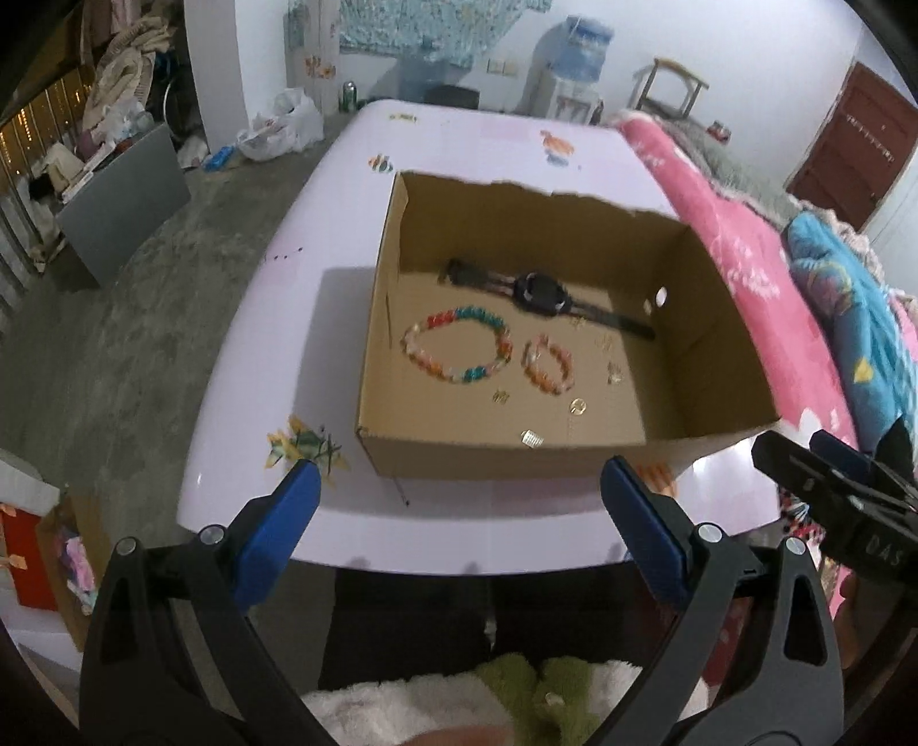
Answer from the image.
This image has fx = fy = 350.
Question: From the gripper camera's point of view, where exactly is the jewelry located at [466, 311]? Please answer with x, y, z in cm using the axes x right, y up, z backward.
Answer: (0.5, 4.9, -32.0)

